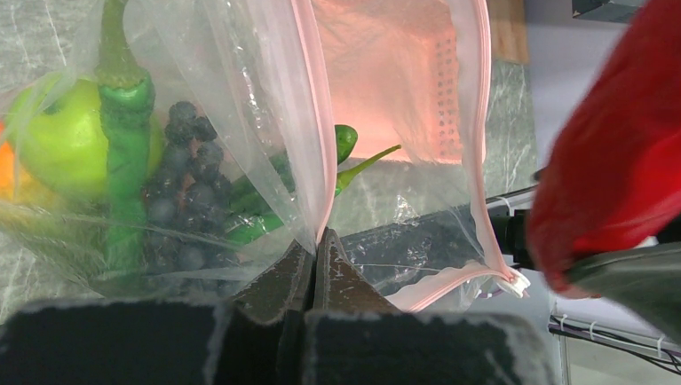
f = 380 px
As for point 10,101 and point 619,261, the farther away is point 10,101.
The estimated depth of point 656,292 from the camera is 10.7 cm.
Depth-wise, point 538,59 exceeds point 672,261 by 71.0 cm.
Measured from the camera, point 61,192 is 25.8 cm away.
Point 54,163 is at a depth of 24.8 cm.
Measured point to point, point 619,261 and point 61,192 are 30.7 cm apart.
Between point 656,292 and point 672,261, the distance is 1.7 cm.
